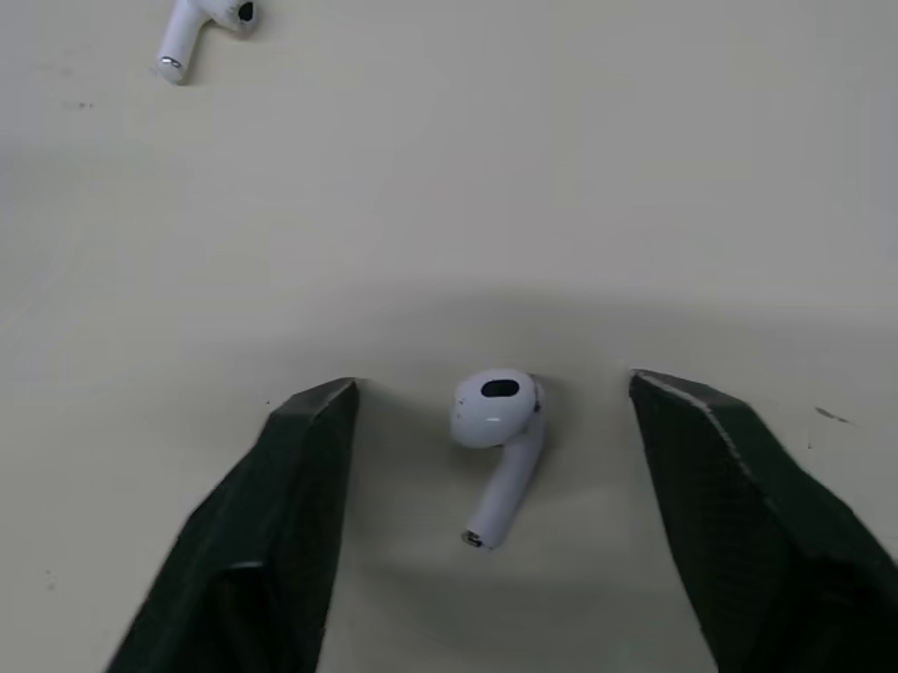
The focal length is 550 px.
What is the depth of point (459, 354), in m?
0.10
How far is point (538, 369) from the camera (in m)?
0.10
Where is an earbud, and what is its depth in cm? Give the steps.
Position in the image: (500, 405)
Opposite edges: (498, 369), (498, 546)
Apparent size = 546 - 369 = 177 px
True size ≈ 3.1 cm
Distance from the camera = focal length * true size / apparent size = 550 * 3.1 / 177 = 9.6 cm
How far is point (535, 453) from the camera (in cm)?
9.8
